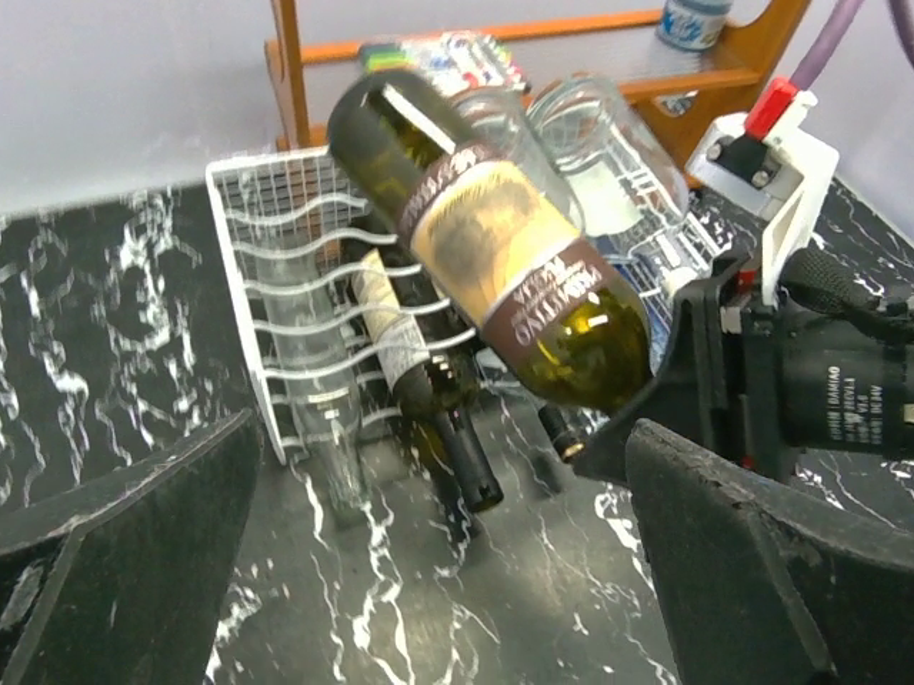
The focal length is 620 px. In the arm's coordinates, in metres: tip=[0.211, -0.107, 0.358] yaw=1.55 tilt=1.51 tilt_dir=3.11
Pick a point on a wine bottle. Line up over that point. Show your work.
Wine bottle: at (511, 263)
Spot straight below the gripper: (396, 665)
Offset right in the image ≈ 0.040 m
Offset up in the image ≈ 0.132 m
Image right, in the arm's axes = (cos(yaw), sin(yaw)) = (cos(1.55), sin(1.55)) = (0.021, 1.000)
Image up, in the arm's axes = (-sin(yaw), cos(yaw)) = (-1.000, 0.021)
Move = offset right · image right + offset up · image up = 0.040 · (0.021, 1.000) + 0.132 · (-1.000, 0.021) = (-0.131, 0.043) m
Target = tip + move = (0.211, -0.107) + (-0.131, 0.043) = (0.080, -0.064) m
Distance to move = √((-0.131)² + 0.043²) = 0.138 m
Lined up to begin with (within 0.02 m)? 0.138 ≥ 0.02, so no
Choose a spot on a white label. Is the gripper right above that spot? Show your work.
White label: at (609, 207)
Spot straight below the gripper: (396, 665)
Offset right in the image ≈ 0.153 m
Offset up in the image ≈ 0.318 m
Image right, in the arm's axes = (cos(yaw), sin(yaw)) = (cos(1.55), sin(1.55)) = (0.021, 1.000)
Image up, in the arm's axes = (-sin(yaw), cos(yaw)) = (-1.000, 0.021)
Move = offset right · image right + offset up · image up = 0.153 · (0.021, 1.000) + 0.318 · (-1.000, 0.021) = (-0.315, 0.160) m
Target = tip + move = (0.211, -0.107) + (-0.315, 0.160) = (-0.104, 0.053) m
Distance to move = √((-0.315)² + 0.160²) = 0.353 m
Lined up (within 0.02 m)? 0.353 ≥ 0.02, so no
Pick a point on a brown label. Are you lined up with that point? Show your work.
Brown label: at (563, 281)
Spot straight below the gripper: (396, 665)
Offset right in the image ≈ 0.063 m
Offset up in the image ≈ 0.121 m
Image right, in the arm's axes = (cos(yaw), sin(yaw)) = (cos(1.55), sin(1.55)) = (0.021, 1.000)
Image up, in the arm's axes = (-sin(yaw), cos(yaw)) = (-1.000, 0.021)
Move = offset right · image right + offset up · image up = 0.063 · (0.021, 1.000) + 0.121 · (-1.000, 0.021) = (-0.120, 0.066) m
Target = tip + move = (0.211, -0.107) + (-0.120, 0.066) = (0.091, -0.041) m
Distance to move = √((-0.120)² + 0.066²) = 0.137 m
Lined up (within 0.02 m)? 0.137 ≥ 0.02, so no
